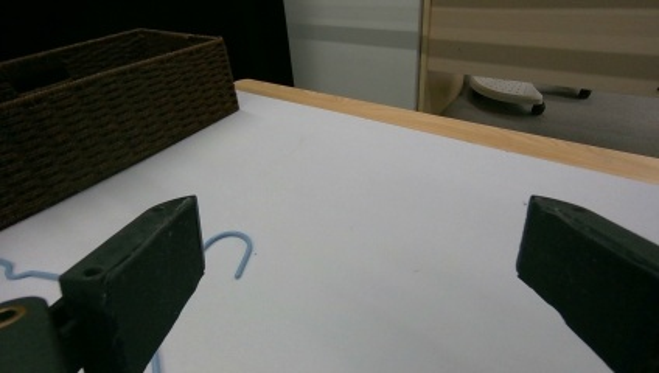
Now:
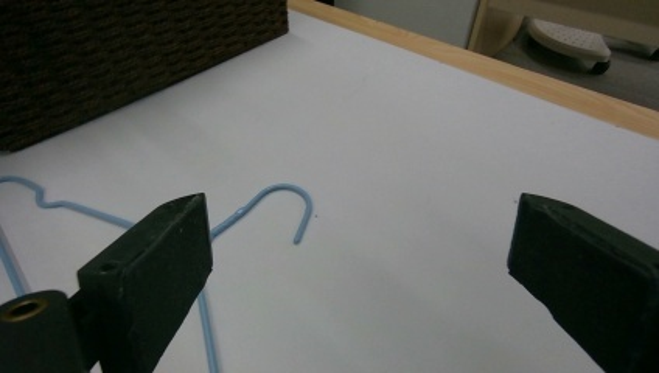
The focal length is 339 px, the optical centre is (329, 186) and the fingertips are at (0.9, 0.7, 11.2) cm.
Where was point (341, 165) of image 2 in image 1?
[279, 210]
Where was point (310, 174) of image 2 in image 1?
[252, 221]
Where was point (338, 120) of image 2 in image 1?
[278, 175]
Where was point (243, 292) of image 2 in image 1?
[188, 326]
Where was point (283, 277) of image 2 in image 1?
[225, 308]
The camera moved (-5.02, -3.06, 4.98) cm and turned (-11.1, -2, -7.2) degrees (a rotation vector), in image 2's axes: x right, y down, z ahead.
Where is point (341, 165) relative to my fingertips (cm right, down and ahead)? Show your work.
Match in image 1: (279, 210)
Lens distortion: small
Corrected for the turn = (279, 210) rotated by (11.1, 2, 7.2) degrees = (292, 139)
Shift in x = 292 - 341 = -49 px
Pixels from centre = 292 - 329 = -37 px
Depth = (focal length * move right - pixels from centre * move ahead) / shift = (339 * (-5.02) - (-37) * 4.98) / (-49) = (-1701.78 - (-184.26)) / (-49) = -1517.52 / (-49) = 31.0 cm
Right of the camera = (x - centre x) * depth / focal length = (341 - 329) * 31.0 / 339 = 1.1 cm
Down from the camera = (y - centre y) * depth / focal length = (165 - 186) * 31.0 / 339 = -1.9 cm
From the fingertips = (right, down, depth) - fingertips = (1.1, -1.9, 31.0) - (0.9, 0.7, 11.2) = (0.2, -2.6, 19.8) cm
If I closed now, would that point be between the fingertips? no
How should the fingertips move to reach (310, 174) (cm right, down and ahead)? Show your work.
Match in image 1: (252, 221)
Lens distortion: small
Corrected for the turn = (252, 221) rotated by (11.1, 2, 7.2) degrees = (265, 146)
Shift in x = 265 - 310 = -45 px
Pixels from centre = 265 - 329 = -64 px
Depth = (focal length * move right - pixels from centre * move ahead) / shift = (339 * (-5.02) - (-64) * 4.98) / (-45) = (-1701.78 - (-318.72)) / (-45) = -1383.06 / (-45) = 30.7 cm
Right of the camera = (x - centre x) * depth / focal length = (310 - 329) * 30.7 / 339 = -1.7 cm
Down from the camera = (y - centre y) * depth / focal length = (174 - 186) * 30.7 / 339 = -1.1 cm
From the fingertips = (right, down, depth) - fingertips = (-1.7, -1.1, 30.7) - (0.9, 0.7, 11.2) = (-2.6, -1.8, 19.5) cm
If I closed now, would that point be between the fingertips? no
